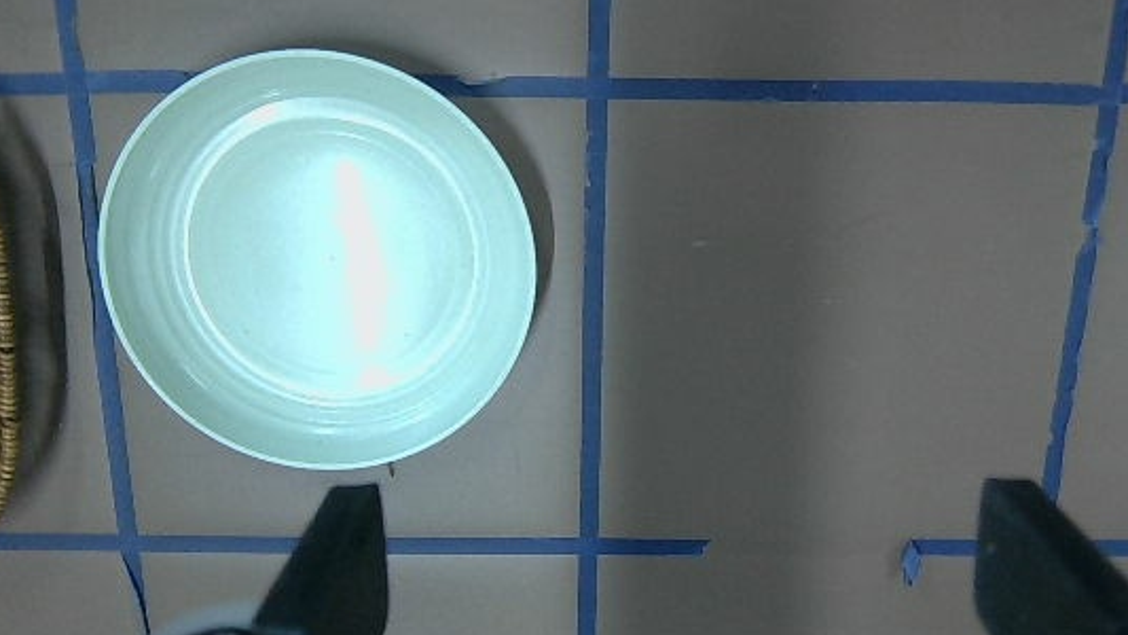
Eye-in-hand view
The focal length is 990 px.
distance from camera to the plate at (316, 244)? I need it in cm. 46.8
teleop here, will the plate at (316, 244) fit between the pads at 10 cm open? No.
